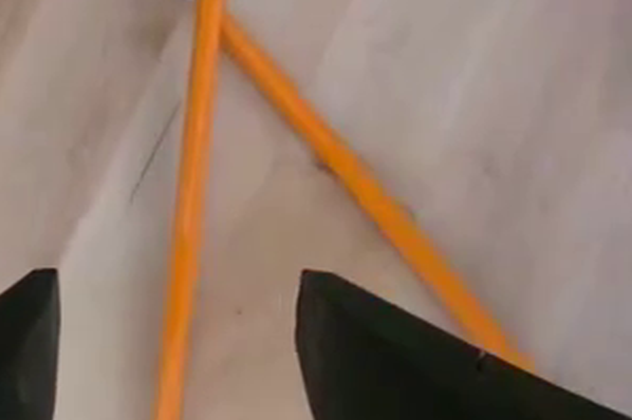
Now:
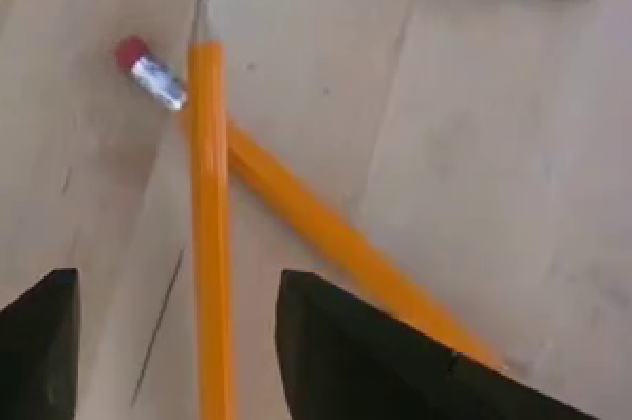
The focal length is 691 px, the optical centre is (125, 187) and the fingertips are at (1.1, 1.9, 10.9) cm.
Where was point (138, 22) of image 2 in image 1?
out of view
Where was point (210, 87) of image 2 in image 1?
out of view
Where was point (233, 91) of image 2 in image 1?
out of view
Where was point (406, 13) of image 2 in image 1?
out of view
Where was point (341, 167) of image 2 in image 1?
[302, 56]
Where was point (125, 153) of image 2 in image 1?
[149, 28]
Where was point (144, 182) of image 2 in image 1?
[159, 51]
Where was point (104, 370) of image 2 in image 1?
[112, 179]
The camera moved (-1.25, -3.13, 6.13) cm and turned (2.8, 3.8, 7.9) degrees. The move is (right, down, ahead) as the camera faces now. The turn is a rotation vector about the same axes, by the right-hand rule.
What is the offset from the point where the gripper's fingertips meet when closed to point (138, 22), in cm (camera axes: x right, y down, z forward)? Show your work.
Match in image 1: out of view, so can't triangulate
Estimated depth ≈ 15.8 cm
Right of the camera = (x - centre x) · depth / focal length = (138 - 125) · 15.8 / 691 = 0.3 cm
Down from the camera = (y - centre y) · depth / focal length = (22 - 187) · 15.8 / 691 = -3.8 cm
Offset = (right, down, depth) - fingertips = (0.3, -3.8, 15.8) - (1.1, 1.9, 10.9) = (-0.8, -5.7, 4.9) cm
Between the fingers? no
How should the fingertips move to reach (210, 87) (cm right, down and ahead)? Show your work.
Match in image 1: out of view, so can't triangulate
Estimated depth ≈ 14.7 cm
Right of the camera = (x - centre x) · depth / focal length = (210 - 125) · 14.7 / 691 = 1.8 cm
Down from the camera = (y - centre y) · depth / focal length = (87 - 187) · 14.7 / 691 = -2.1 cm
Offset = (right, down, depth) - fingertips = (1.8, -2.1, 14.7) - (1.1, 1.9, 10.9) = (0.7, -4.0, 3.8) cm
Between the fingers? no
